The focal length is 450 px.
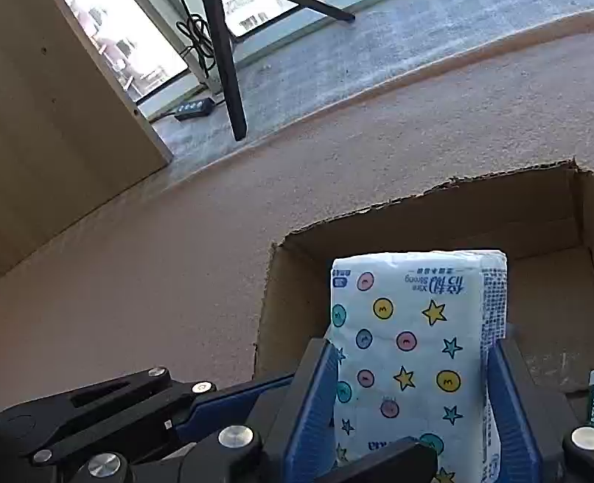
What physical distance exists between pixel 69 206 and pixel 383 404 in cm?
60.0

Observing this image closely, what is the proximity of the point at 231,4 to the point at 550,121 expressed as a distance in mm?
443

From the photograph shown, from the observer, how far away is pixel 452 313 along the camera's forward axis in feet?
0.37

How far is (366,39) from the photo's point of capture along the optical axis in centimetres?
44.5

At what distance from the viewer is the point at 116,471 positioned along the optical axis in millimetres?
74

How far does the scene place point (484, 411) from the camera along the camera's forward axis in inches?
4.20

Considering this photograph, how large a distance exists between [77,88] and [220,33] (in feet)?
0.62

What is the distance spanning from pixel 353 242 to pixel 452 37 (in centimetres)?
25.8

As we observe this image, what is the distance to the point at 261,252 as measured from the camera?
351 mm

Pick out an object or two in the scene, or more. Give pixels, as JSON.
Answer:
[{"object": "ring-light tripod", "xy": [221, 32]}]

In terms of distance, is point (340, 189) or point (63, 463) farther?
point (340, 189)

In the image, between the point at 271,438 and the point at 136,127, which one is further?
the point at 136,127

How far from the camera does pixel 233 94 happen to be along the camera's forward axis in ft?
1.46

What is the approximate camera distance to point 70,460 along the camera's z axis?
0.11 m

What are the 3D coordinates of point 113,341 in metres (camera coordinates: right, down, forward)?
(-0.181, 0.094, 0.409)

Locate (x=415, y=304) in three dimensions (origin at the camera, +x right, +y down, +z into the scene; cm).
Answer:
(3.2, 1.7, 12.0)

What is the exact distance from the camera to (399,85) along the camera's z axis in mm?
367
